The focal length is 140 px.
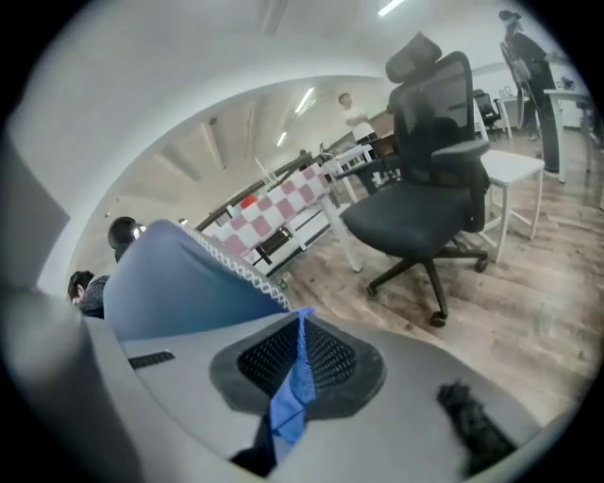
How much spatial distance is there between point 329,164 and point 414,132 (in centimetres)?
149.1

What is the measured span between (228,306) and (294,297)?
3.410 ft

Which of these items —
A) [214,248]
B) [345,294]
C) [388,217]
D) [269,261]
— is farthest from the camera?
[269,261]

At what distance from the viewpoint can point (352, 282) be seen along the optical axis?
927 millimetres

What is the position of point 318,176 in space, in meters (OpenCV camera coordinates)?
(0.072, -0.338, 0.690)

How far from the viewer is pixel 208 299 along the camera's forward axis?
0.15 m

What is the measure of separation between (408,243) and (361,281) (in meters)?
0.61

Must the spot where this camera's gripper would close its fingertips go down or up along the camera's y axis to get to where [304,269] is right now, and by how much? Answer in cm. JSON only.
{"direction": "down", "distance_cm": 21.5}

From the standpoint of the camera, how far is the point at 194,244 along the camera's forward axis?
6.31 inches

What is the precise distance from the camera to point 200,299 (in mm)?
154

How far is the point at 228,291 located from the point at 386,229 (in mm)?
465

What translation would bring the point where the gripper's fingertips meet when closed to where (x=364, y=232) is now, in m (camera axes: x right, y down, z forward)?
(0.235, -0.091, 0.407)

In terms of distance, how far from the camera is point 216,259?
0.15 metres

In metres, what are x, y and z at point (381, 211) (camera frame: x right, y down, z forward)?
(0.314, -0.126, 0.531)

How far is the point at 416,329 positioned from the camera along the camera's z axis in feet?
1.55

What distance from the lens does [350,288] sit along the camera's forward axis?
2.943ft

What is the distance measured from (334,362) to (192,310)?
0.19 m

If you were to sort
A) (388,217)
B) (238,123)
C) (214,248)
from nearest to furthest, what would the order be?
1. (214,248)
2. (388,217)
3. (238,123)

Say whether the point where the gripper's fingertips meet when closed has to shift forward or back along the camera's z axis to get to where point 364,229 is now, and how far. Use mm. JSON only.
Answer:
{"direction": "forward", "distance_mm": 409}

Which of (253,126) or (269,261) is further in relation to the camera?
(253,126)

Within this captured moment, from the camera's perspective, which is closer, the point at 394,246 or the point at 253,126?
the point at 394,246

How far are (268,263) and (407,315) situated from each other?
151.3cm

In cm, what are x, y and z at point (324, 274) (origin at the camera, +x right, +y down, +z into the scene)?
(16.5, 27.1, 116.4)

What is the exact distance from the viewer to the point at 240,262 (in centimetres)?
14.8

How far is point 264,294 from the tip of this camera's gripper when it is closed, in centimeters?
5.4

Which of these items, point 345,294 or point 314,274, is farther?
point 314,274

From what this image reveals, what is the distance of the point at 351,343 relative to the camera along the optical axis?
0.205ft
